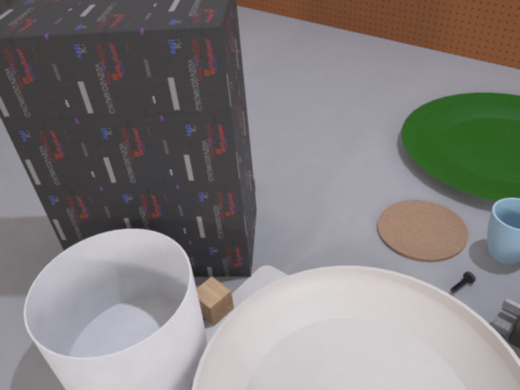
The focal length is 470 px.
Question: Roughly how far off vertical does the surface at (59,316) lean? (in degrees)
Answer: 1 deg

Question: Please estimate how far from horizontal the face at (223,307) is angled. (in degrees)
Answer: 90 deg

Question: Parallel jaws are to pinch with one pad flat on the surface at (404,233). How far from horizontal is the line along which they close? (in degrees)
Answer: 90 deg

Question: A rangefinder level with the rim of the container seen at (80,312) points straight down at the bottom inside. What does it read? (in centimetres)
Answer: 9.0 centimeters

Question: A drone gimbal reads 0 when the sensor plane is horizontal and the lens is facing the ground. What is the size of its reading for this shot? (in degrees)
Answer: 51 deg

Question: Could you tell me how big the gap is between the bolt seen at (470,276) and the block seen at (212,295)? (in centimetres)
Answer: 20.8 centimeters

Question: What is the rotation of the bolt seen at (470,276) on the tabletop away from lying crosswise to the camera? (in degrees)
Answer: 36 deg

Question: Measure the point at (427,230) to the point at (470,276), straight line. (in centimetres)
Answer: 7.6 centimeters

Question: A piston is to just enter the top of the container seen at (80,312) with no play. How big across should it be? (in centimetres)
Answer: 12.5 centimeters

